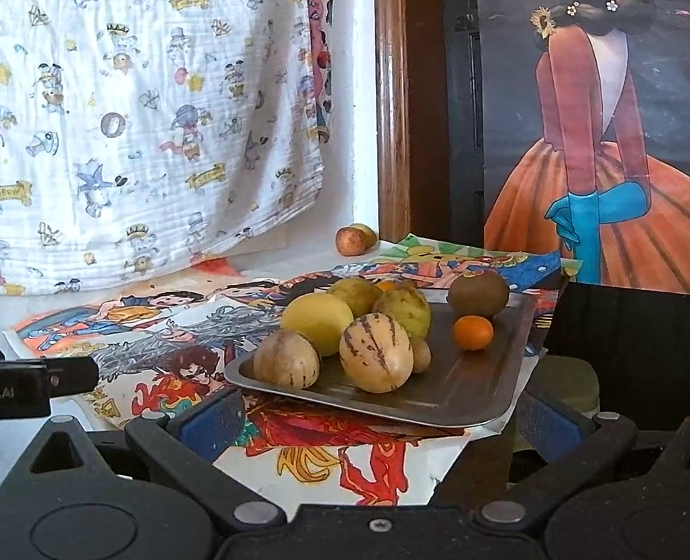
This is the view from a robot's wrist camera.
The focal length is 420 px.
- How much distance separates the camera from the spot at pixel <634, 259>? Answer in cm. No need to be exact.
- 80cm
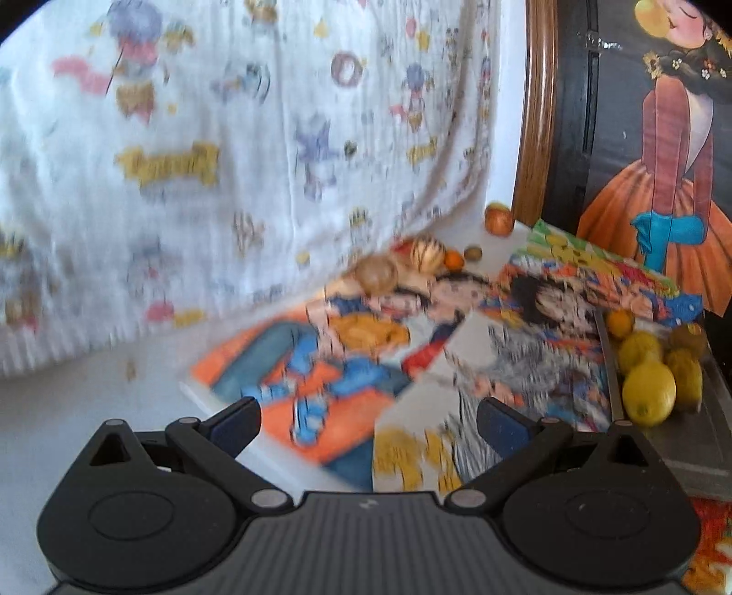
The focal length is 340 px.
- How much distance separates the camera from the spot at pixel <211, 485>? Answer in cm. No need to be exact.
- 6cm
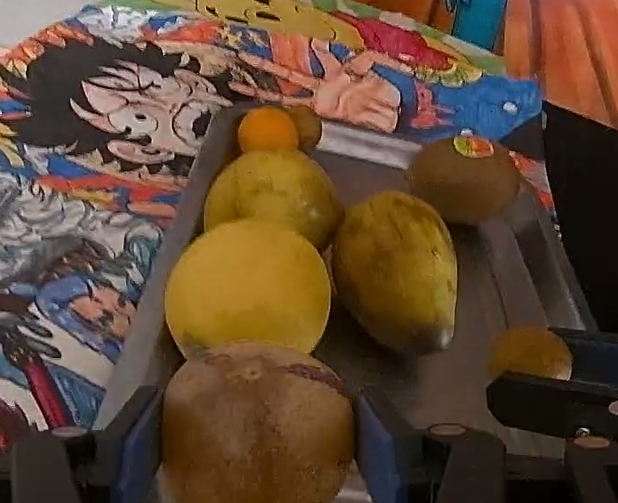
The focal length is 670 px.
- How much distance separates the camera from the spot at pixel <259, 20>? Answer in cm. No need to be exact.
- 57cm
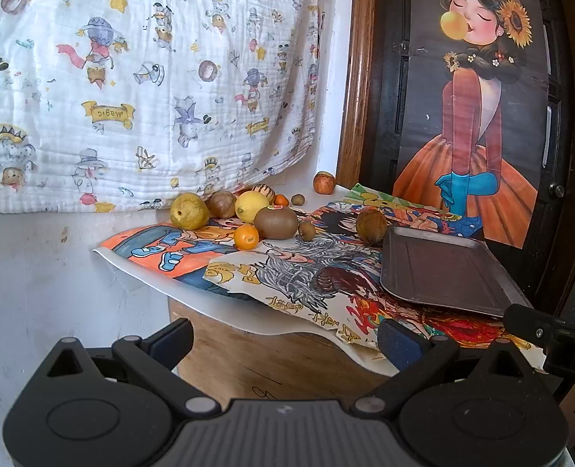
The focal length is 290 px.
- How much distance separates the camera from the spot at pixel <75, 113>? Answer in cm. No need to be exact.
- 22cm
